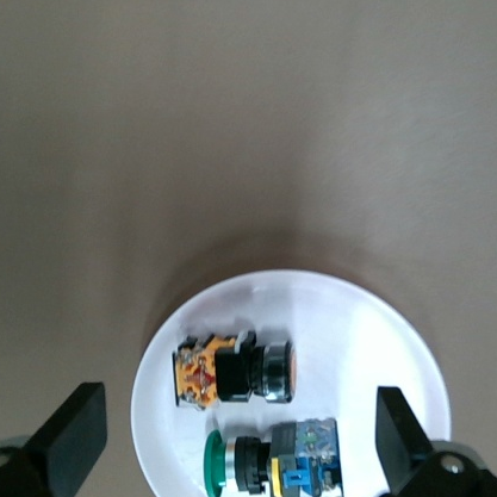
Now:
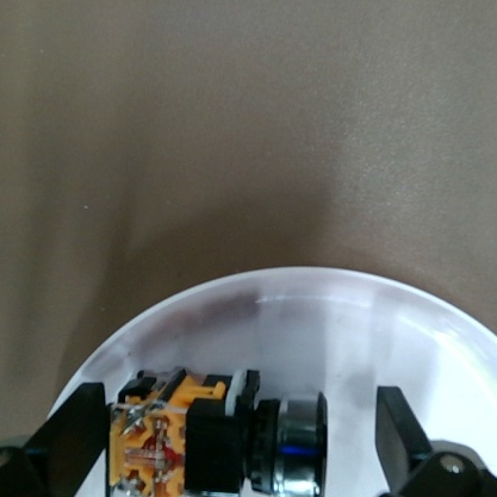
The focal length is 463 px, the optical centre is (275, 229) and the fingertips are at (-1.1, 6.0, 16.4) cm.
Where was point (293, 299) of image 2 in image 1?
[273, 288]
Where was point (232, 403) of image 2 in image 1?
[238, 347]
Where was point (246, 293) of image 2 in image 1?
[245, 286]
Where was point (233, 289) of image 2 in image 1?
[238, 284]
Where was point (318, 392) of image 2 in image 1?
[287, 340]
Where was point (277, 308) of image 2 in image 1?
[264, 293]
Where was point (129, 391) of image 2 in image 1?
[183, 346]
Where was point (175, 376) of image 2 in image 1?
[208, 337]
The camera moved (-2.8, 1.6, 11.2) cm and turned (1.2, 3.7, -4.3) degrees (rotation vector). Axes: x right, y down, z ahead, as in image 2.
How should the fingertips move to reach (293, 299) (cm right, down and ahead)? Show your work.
In image 1: (273, 288)
Lens distortion: small
Corrected for the turn = (273, 288) rotated by (-1.2, -3.7, 4.3) degrees = (238, 297)
Disparity in x = 238 - 293 = -55 px
Pixels from centre = 238 - 275 = -37 px
Depth = (focal length * move right - pixels from centre * move ahead) / disparity = (463 * (-2.8) - (-37) * 11.2) / (-55) = (-1296.4 - (-414.4)) / (-55) = -882 / (-55) = 16.0 cm
Right of the camera = (x - centre x) * depth / focal length = (293 - 275) * 16.0 / 463 = 0.6 cm
Down from the camera = (y - centre y) * depth / focal length = (299 - 229) * 16.0 / 463 = 2.4 cm
From the fingertips = (right, down, depth) - fingertips = (0.6, 2.4, 16.0) - (-1.1, 6.0, 16.4) = (1.7, -3.6, -0.4) cm
Between the fingers? no
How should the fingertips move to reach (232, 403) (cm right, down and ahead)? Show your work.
In image 1: (238, 347)
Lens distortion: small
Corrected for the turn = (238, 347) rotated by (-1.2, -3.7, 4.3) degrees = (198, 354)
Disparity in y = 354 - 403 = -49 px
Pixels from centre = 354 - 229 = 125 px
Depth = (focal length * move down - pixels from centre * move ahead) / disparity = (463 * 1.6 - 125 * 11.2) / (-49) = (740.8 - 1400) / (-49) = -659.2 / (-49) = 13.5 cm
Right of the camera = (x - centre x) * depth / focal length = (232 - 275) * 13.5 / 463 = -1.3 cm
Down from the camera = (y - centre y) * depth / focal length = (403 - 229) * 13.5 / 463 = 5.1 cm
From the fingertips = (right, down, depth) - fingertips = (-1.3, 5.1, 13.5) - (-1.1, 6.0, 16.4) = (-0.2, -0.9, -2.9) cm
Between the fingers? maybe
